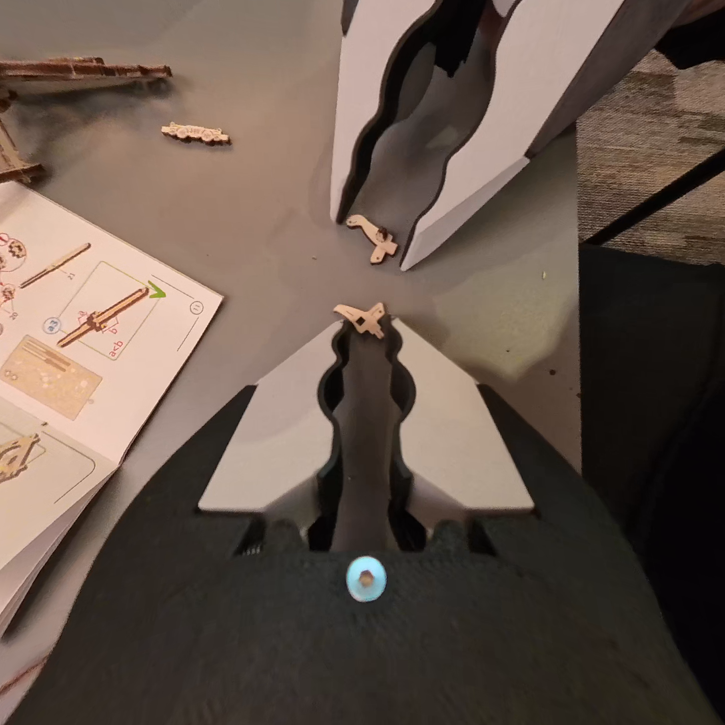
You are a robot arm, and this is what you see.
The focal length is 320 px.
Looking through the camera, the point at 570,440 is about 15.0cm away.
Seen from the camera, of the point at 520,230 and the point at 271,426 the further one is the point at 520,230.
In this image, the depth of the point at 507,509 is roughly 6.3cm.
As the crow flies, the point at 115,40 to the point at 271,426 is 22.8cm.
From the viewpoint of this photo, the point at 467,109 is 16.6cm away.
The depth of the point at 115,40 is 16.6cm.
